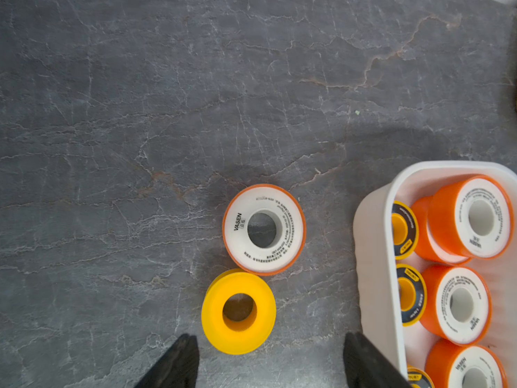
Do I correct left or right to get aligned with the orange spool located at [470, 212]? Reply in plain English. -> Going by the photo, right.
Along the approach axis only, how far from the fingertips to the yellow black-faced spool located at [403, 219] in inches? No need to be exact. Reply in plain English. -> About 6 in.
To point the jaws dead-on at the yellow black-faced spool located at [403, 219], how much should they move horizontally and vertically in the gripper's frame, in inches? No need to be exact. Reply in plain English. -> To center the yellow black-faced spool located at [403, 219] on the tool axis, the gripper moves 5 in to the right and 1 in down.
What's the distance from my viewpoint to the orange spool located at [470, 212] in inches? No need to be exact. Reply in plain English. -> The orange spool located at [470, 212] sits about 9 in away.
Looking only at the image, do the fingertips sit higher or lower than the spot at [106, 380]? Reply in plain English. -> In the image, the fingertips appear higher than the spot at [106, 380].
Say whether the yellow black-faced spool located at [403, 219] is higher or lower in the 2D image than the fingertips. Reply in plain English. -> In the 2D image, the yellow black-faced spool located at [403, 219] appears higher than the fingertips.
